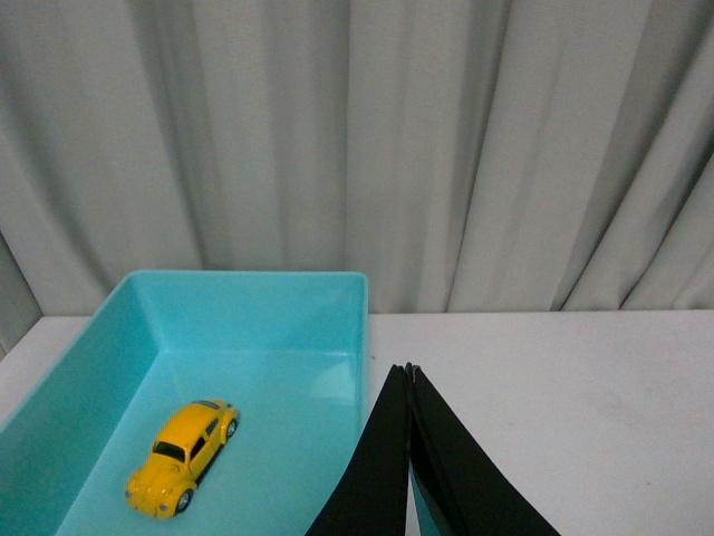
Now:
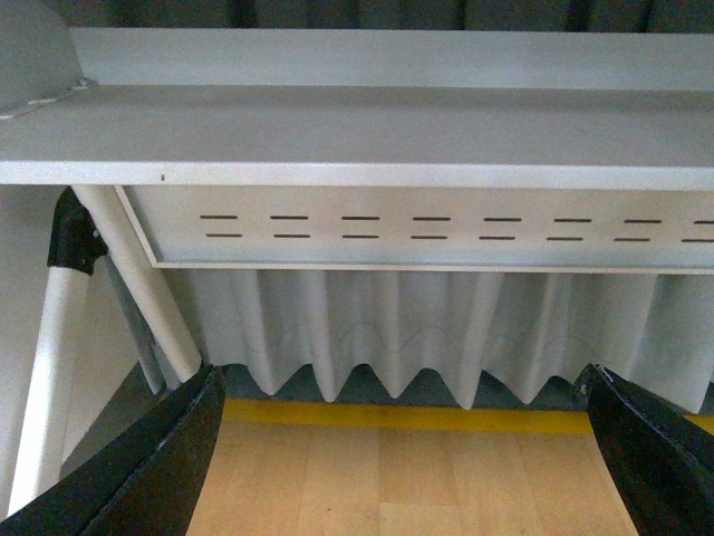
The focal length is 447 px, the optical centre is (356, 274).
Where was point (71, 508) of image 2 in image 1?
on the gripper
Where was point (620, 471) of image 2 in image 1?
on the gripper
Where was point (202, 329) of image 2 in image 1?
hidden
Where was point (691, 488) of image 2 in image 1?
on the gripper
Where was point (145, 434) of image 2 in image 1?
on the gripper
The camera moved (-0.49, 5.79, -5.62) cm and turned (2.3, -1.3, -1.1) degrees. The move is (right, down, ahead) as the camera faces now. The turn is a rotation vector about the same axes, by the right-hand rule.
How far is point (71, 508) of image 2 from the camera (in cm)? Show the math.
Same point in image 1: it moves with the camera, so can't triangulate
Depth ~ 6.1 cm
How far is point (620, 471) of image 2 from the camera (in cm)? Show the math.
Same point in image 1: it moves with the camera, so can't triangulate
Depth ~ 8.6 cm
